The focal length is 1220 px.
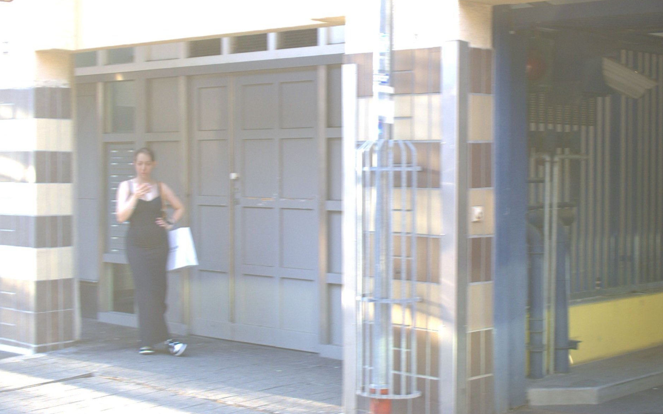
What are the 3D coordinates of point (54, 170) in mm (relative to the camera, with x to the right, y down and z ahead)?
(-2111, -274, 9243)

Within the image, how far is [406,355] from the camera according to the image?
6625 mm

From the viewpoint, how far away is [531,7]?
627cm

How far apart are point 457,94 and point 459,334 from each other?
1.26m

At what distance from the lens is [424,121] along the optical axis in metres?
6.52

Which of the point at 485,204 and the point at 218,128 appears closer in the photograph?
the point at 485,204

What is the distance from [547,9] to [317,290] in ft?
11.6

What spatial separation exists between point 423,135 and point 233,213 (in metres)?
3.55

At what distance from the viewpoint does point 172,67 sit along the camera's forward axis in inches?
403

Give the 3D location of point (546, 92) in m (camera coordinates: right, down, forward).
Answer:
(1.29, -0.69, 7.29)

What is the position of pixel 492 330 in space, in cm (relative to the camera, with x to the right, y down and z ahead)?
(87, 66, 658)

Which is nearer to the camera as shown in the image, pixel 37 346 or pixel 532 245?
pixel 532 245

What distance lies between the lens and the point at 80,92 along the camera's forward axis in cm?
972

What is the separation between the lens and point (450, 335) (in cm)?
649

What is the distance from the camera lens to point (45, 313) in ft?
30.2

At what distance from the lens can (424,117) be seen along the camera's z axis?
6532 millimetres

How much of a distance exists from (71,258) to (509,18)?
4.30 metres

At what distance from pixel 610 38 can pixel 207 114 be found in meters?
3.82

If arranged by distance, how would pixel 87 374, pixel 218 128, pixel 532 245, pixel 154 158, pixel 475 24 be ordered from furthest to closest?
1. pixel 218 128
2. pixel 154 158
3. pixel 87 374
4. pixel 532 245
5. pixel 475 24

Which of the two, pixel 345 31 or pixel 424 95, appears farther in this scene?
pixel 345 31

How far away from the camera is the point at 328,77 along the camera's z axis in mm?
9029

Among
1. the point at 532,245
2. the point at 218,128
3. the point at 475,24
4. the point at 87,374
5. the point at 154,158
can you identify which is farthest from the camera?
the point at 218,128

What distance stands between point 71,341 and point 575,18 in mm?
4507
